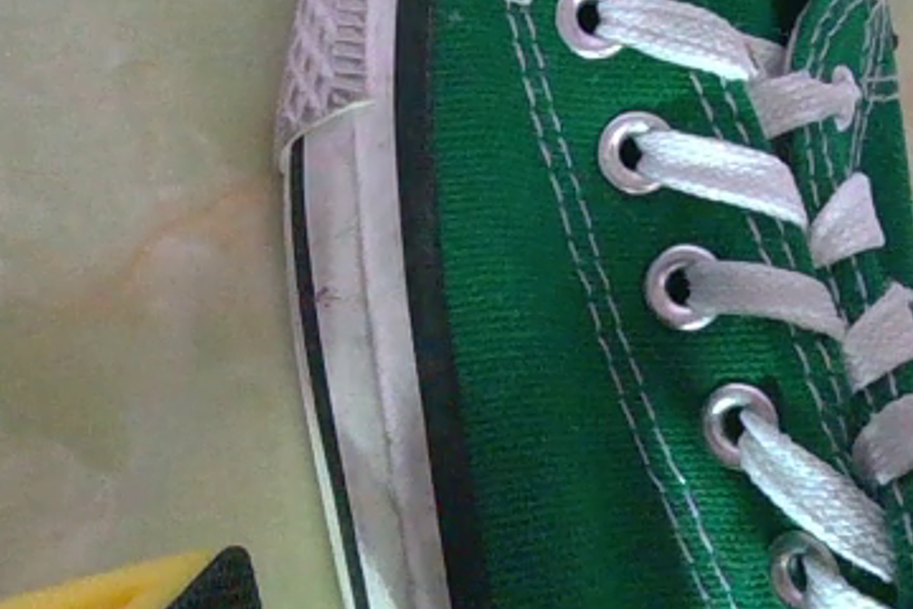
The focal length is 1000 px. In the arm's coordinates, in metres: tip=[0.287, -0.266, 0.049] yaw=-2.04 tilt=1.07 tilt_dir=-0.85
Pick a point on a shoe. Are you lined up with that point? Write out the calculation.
Shoe: at (604, 384)
Going straight down, the gripper lands at: (553, 548)
Offset right in the picture: about 0.006 m
Offset up in the picture: about 0.019 m
Picture right, in the arm's axes = (cos(yaw), sin(yaw)) = (cos(-2.04), sin(-2.04)) = (-0.452, -0.892)
Picture up, in the arm's axes = (-sin(yaw), cos(yaw)) = (0.892, -0.452)
Move = offset right * picture right + offset up * picture up = 0.006 * (-0.452, -0.892) + 0.019 * (0.892, -0.452) = (0.014, -0.014) m
Target = tip + move = (0.287, -0.266) + (0.014, -0.014) = (0.301, -0.280) m
Length of the move = sqrt(0.014^2 + (-0.014)^2) = 0.01980 m
Lined up (within 0.02 m)? 0.01980 < 0.02, so yes
